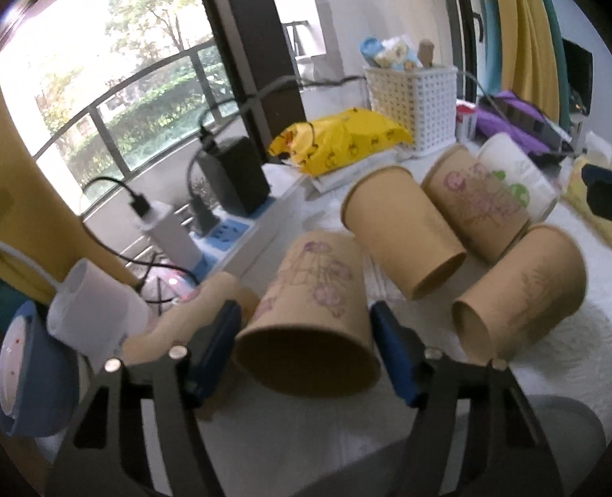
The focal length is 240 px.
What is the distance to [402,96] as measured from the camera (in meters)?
0.220

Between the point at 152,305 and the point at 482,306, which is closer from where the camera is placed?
the point at 482,306

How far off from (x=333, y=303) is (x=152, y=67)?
175.1 centimetres

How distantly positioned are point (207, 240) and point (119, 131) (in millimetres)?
1585

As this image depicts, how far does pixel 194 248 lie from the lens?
0.608 ft

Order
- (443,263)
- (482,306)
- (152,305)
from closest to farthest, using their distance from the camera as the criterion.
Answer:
(482,306)
(443,263)
(152,305)

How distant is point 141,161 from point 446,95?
1.728m

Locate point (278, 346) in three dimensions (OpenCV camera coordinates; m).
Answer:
(-0.016, 0.056, 0.130)

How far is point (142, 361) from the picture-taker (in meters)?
0.093

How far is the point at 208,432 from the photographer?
120mm

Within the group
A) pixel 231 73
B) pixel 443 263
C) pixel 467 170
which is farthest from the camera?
pixel 231 73

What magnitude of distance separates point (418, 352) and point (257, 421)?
0.374 feet

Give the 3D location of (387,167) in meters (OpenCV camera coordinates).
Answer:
(0.058, -0.057, 0.158)

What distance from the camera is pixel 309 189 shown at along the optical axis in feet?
0.833

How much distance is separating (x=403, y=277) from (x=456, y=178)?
86 millimetres

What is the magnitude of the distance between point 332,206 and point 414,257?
0.128 meters

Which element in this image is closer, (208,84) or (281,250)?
(281,250)

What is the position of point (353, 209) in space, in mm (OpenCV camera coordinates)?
(33, -27, 164)

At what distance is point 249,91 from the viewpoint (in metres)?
0.259

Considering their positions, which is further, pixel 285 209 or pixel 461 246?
pixel 285 209

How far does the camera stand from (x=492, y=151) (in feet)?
0.515

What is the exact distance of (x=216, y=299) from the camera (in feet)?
0.427

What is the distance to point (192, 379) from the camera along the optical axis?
6.5cm
